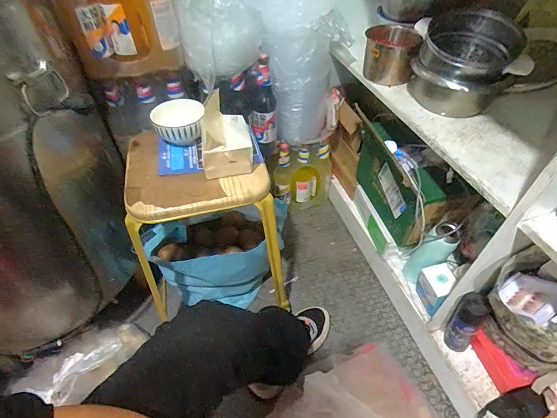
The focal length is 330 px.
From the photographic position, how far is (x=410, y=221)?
789 mm

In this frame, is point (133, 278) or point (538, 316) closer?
point (538, 316)

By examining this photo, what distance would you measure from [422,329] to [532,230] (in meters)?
0.442

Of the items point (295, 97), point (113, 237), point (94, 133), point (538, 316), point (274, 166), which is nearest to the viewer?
point (538, 316)

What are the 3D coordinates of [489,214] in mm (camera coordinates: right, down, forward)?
(484, 13, 760)

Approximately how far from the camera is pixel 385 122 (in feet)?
2.864

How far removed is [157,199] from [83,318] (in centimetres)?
37.6

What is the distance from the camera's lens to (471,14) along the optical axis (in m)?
0.705

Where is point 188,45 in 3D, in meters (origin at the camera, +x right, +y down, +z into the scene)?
(-0.197, -0.357, 0.726)

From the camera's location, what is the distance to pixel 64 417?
325 mm

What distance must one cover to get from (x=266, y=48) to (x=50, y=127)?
1.620 ft

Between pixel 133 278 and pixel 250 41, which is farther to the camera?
pixel 133 278

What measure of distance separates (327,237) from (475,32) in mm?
682

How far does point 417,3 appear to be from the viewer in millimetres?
816

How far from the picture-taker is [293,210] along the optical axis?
1180 millimetres

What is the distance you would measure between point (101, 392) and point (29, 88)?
0.435 metres

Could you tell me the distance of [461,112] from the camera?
69.8 centimetres

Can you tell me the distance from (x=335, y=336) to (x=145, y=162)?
649 millimetres

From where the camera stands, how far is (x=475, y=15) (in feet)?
2.310

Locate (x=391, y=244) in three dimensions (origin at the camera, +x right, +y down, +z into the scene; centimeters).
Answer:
(30.3, 9.4, 88.5)

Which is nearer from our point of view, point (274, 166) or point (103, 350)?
point (103, 350)

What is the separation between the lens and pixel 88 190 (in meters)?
0.721

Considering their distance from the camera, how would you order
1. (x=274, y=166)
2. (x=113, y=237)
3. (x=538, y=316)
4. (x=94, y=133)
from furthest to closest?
1. (x=274, y=166)
2. (x=113, y=237)
3. (x=94, y=133)
4. (x=538, y=316)
